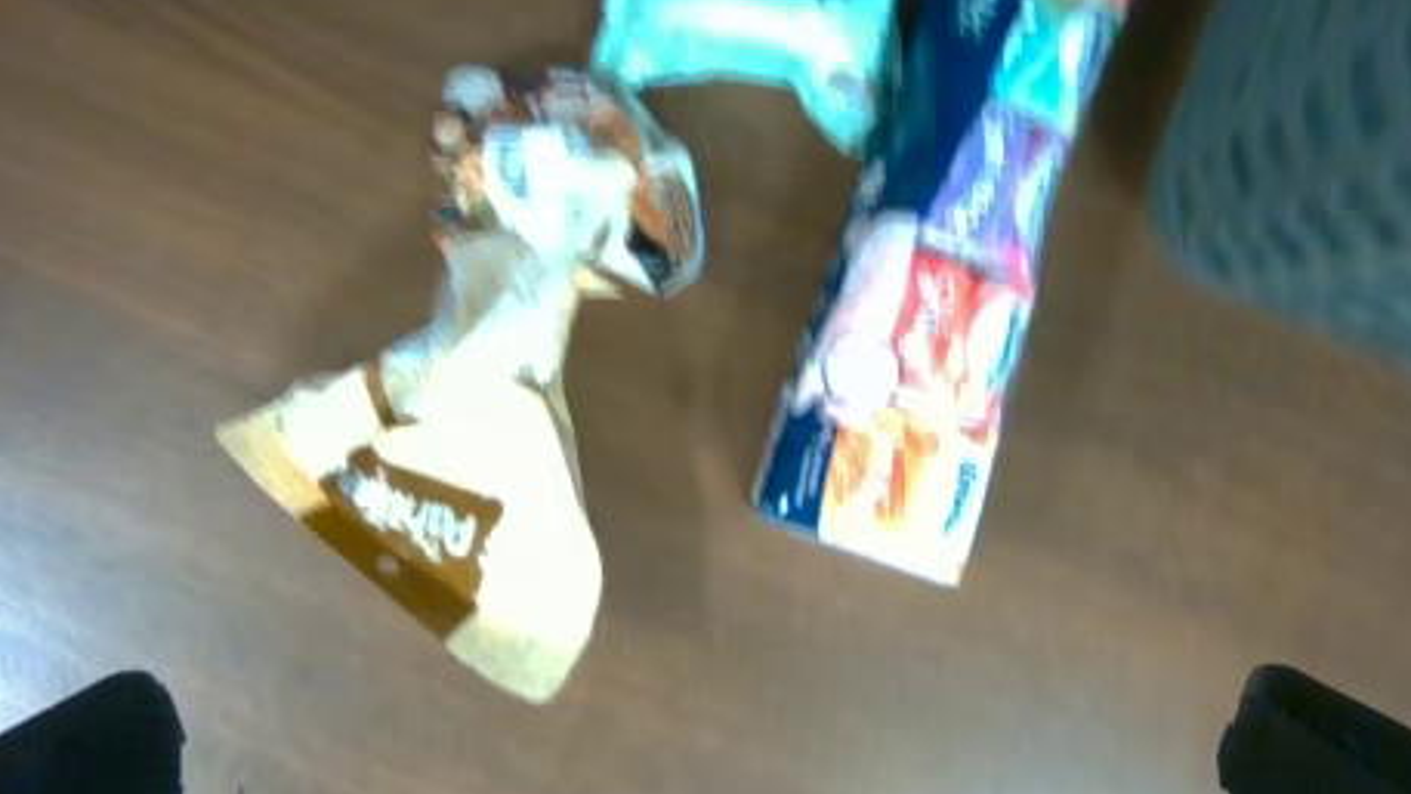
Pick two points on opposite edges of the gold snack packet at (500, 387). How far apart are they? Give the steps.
Actual span: about 18.9 cm
Opposite edges: (373, 582), (665, 138)
Span in the image = sqrt((665 - 373)^2 + (582 - 138)^2) = 531 px
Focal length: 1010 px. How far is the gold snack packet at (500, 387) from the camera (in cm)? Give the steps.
Distance = focal length * actual span / span in the image = 1010 * 18.9 / 531 = 35.9 cm
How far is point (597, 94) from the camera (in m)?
0.372
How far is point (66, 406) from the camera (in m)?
0.380
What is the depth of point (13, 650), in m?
0.373
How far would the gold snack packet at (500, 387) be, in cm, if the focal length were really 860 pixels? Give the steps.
Distance = focal length * actual span / span in the image = 860 * 18.9 / 531 = 30.6 cm
